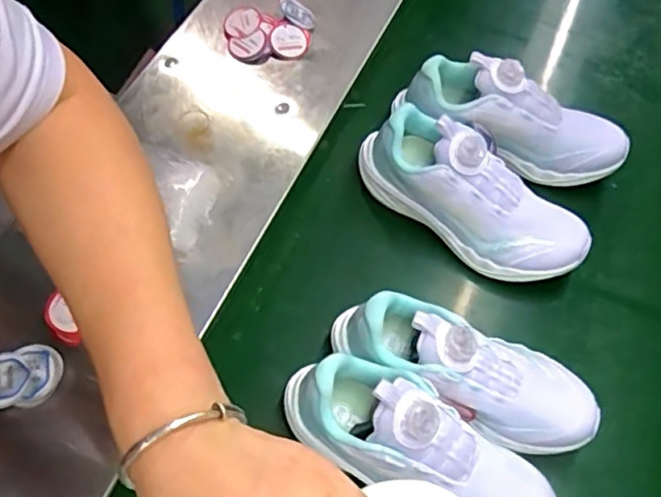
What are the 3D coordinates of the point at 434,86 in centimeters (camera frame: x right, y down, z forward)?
(11.5, -17.9, 67.1)

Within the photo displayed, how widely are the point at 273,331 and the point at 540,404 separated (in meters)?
0.260

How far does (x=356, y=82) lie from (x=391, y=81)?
44mm

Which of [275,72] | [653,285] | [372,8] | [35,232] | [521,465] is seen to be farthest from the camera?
[372,8]

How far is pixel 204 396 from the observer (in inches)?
11.43

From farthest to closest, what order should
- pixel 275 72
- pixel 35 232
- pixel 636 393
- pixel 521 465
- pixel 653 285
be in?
pixel 275 72, pixel 653 285, pixel 636 393, pixel 521 465, pixel 35 232

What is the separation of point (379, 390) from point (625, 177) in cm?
45.0

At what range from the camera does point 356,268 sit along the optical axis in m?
0.647

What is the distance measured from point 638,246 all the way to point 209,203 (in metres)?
0.478

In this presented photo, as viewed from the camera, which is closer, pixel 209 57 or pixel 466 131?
pixel 466 131

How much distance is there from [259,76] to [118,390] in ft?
1.782

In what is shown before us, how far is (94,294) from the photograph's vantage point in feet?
0.979

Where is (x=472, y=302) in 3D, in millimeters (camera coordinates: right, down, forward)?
(147, 55, 628)

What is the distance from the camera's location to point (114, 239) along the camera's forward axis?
0.308m

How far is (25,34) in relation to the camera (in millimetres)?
307

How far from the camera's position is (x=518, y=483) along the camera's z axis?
496 mm

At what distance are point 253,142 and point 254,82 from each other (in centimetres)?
8.6

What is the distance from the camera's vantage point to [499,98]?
64.8 centimetres

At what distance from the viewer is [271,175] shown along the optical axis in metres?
0.681

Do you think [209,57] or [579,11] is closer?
[209,57]

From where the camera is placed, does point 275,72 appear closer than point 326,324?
No

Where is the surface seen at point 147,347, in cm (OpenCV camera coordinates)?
(-8.7, 4.7, 28.8)

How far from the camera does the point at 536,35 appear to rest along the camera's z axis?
0.863 m
